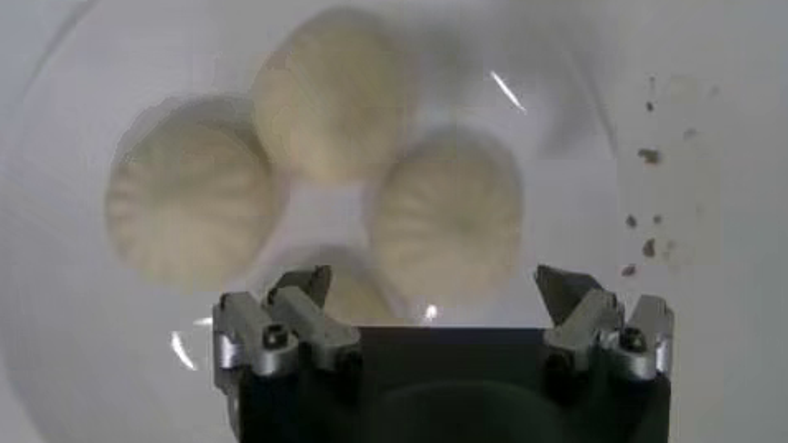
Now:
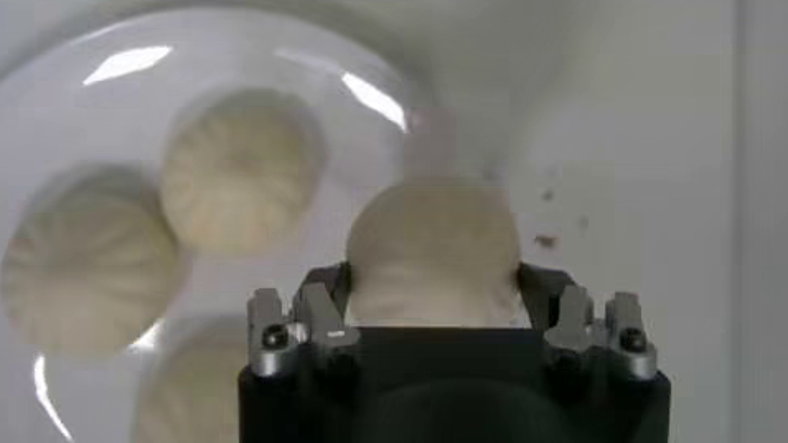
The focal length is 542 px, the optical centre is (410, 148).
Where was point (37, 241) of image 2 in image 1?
[136, 170]
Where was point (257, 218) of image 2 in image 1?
[353, 140]
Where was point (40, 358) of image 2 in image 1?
[150, 291]
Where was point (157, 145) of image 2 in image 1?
[245, 69]
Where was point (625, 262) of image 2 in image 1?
[743, 174]
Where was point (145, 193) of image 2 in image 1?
[237, 120]
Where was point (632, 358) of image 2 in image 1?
on the gripper
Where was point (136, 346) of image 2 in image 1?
[241, 278]
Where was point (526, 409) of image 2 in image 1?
on the gripper
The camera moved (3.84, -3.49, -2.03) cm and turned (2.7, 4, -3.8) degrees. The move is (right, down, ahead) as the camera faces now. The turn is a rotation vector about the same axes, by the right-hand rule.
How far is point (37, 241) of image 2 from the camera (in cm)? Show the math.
Same point in image 1: (136, 170)
Lens distortion: small
Without the rotation = (136, 170) rotated by (-2.7, -4, 3.8) degrees = (84, 177)
Disparity in y = 177 - 241 = -64 px
Pixels from centre = 177 - 148 = 29 px
Depth = (focal length × move down - pixels from centre × move ahead) / disparity = (542 × (-3.49) - 29 × (-2.03)) / (-64) = (-1891.58 - (-58.87)) / (-64) = -1832.71 / (-64) = 28.6 cm
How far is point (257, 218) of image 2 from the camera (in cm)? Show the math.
Same point in image 1: (353, 140)
Lens distortion: small
Without the rotation = (353, 140) rotated by (-2.7, -4, 3.8) degrees = (314, 161)
Disparity in x = 314 - 257 = 57 px
Pixels from centre = 314 - 410 = -96 px
Depth = (focal length × move right - pixels from centre × move ahead) / disparity = (542 × 3.84 - (-96) × (-2.03)) / 57 = (2081.28 - 194.88) / 57 = 1886.4 / 57 = 33.1 cm
